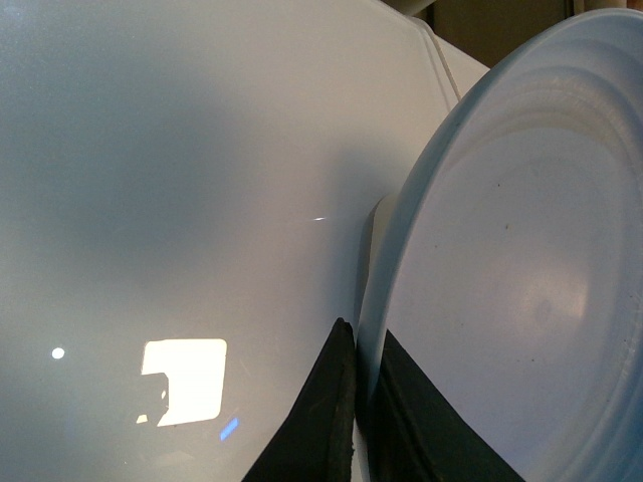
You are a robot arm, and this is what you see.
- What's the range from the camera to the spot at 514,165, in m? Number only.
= 0.133
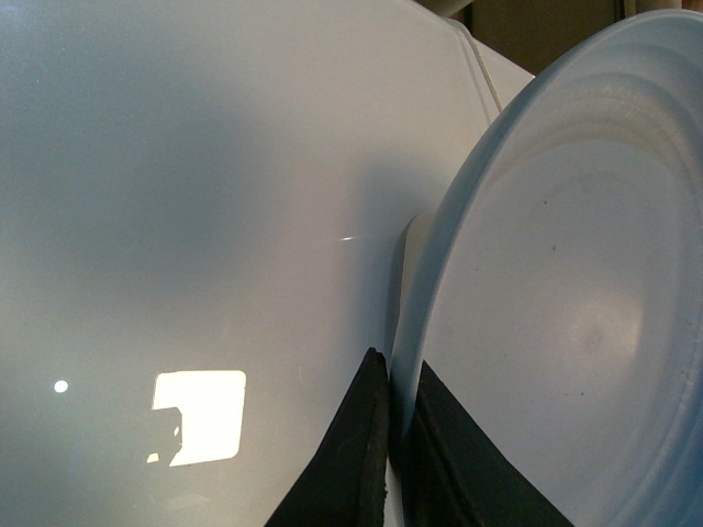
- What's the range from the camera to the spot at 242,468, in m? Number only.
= 0.355
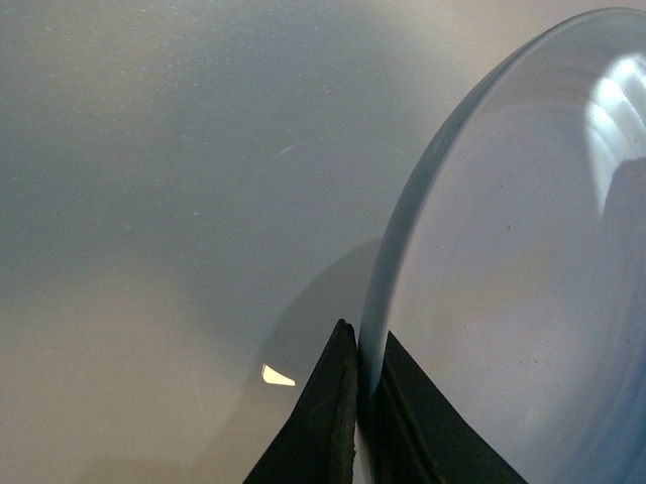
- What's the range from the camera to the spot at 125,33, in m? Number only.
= 0.157
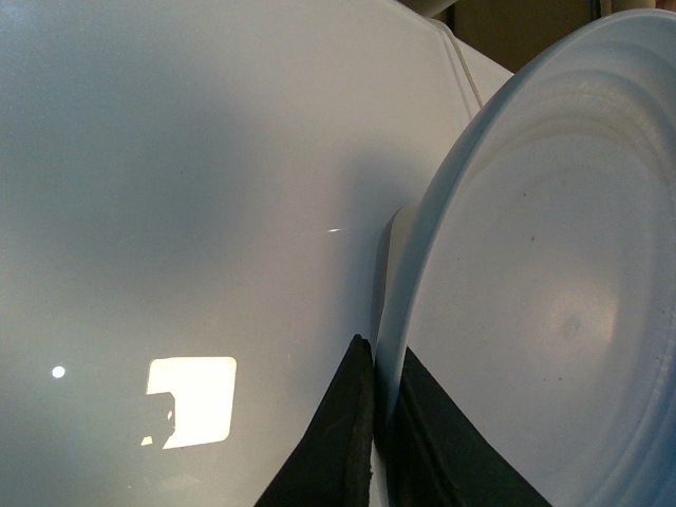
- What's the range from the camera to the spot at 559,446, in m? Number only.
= 0.161
